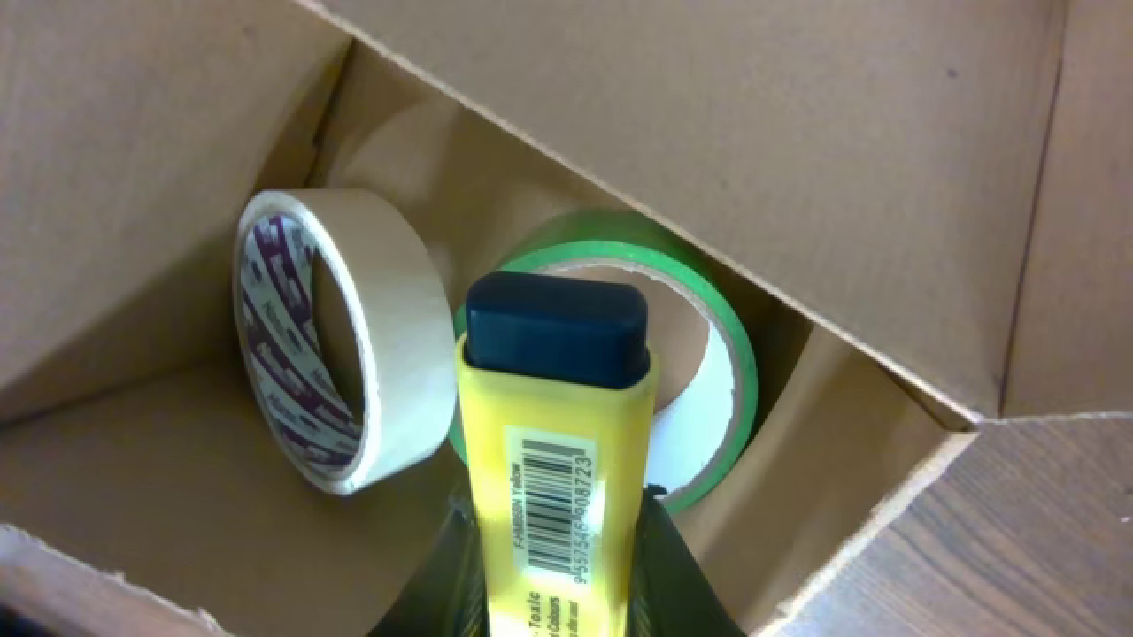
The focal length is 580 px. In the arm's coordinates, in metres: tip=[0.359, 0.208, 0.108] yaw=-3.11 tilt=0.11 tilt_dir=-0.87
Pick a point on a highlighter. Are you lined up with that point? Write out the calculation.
Highlighter: pixel (556, 365)
Going straight down, the gripper lands at: (560, 527)
Offset right in the picture ≈ 0.001 m
Offset up in the picture ≈ 0.037 m
Picture right, in the arm's axes = (cos(yaw), sin(yaw)) = (cos(-3.11), sin(-3.11)) = (-1.000, -0.032)
Picture up, in the arm's axes = (-sin(yaw), cos(yaw)) = (0.032, -1.000)
Move = offset right × picture right + offset up × picture up = 0.001 × (-1.000, -0.032) + 0.037 × (0.032, -1.000) = (0.000, -0.037) m
Goal = tip + move = (0.359, 0.208) + (0.000, -0.037) = (0.359, 0.171) m
Length of the move = √(0.000² + (-0.037)²) = 0.037 m
Lined up (within 0.02 m)? 0.037 ≥ 0.02, so no
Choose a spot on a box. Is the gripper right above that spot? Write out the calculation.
Box: pixel (840, 156)
Going straight down, the gripper lands at: (560, 527)
Offset right in the picture ≈ 0.050 m
Offset up in the picture ≈ 0.057 m
Picture right, in the arm's axes = (cos(yaw), sin(yaw)) = (cos(-3.11), sin(-3.11)) = (-1.000, -0.032)
Picture up, in the arm's axes = (-sin(yaw), cos(yaw)) = (0.032, -1.000)
Move = offset right × picture right + offset up × picture up = 0.050 × (-1.000, -0.032) + 0.057 × (0.032, -1.000) = (-0.048, -0.059) m
Goal = tip + move = (0.359, 0.208) + (-0.048, -0.059) = (0.311, 0.149) m
Length of the move = √((-0.048)² + (-0.059)²) = 0.076 m
Lined up (within 0.02 m)? 0.076 ≥ 0.02, so no
